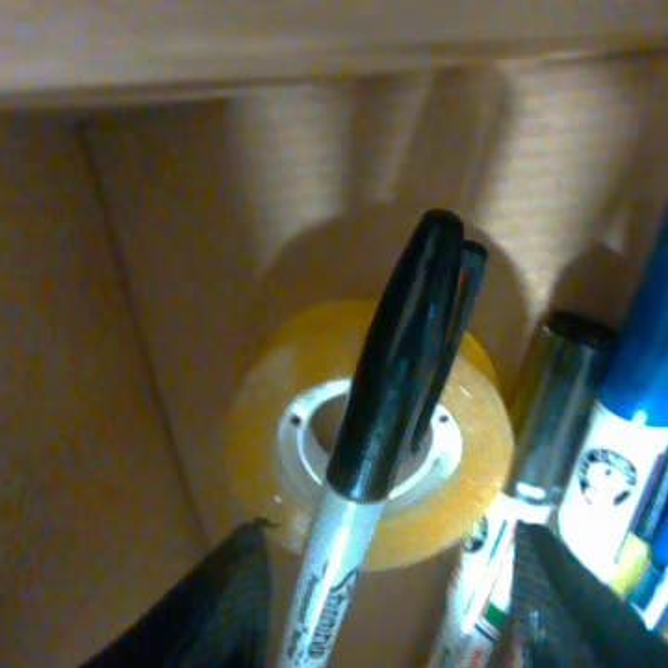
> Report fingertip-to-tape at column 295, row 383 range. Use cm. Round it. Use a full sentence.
The separation between the fingertips and the tape at column 295, row 383 measures 4 cm.
